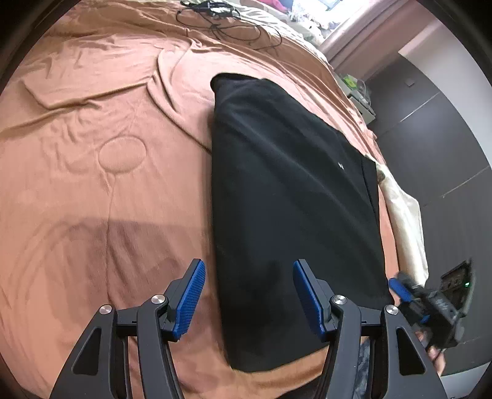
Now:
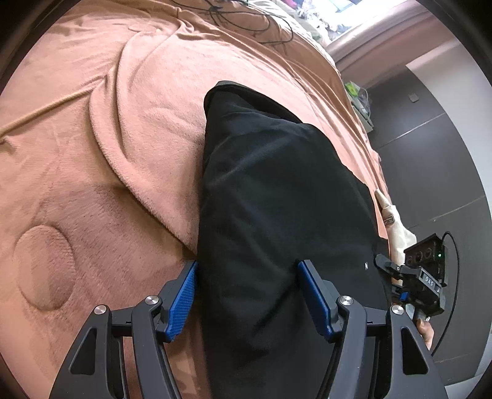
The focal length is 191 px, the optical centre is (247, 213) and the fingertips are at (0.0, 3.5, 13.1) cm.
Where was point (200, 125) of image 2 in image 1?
[213, 100]
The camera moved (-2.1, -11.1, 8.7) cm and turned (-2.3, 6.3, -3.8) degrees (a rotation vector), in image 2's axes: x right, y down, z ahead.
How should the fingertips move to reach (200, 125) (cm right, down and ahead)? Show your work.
In image 1: (213, 100)
Lens distortion: too large to triangulate
Depth by eye ≈ 16.4 cm
Right of the camera ≈ -4.5 cm
Down from the camera ≈ -8.4 cm
Offset = (right, down, depth) − fingertips = (-4.5, -8.4, 16.4) − (0.0, 3.5, 13.1) = (-4.5, -11.9, 3.3) cm
If I closed now, would that point be between the fingertips? no
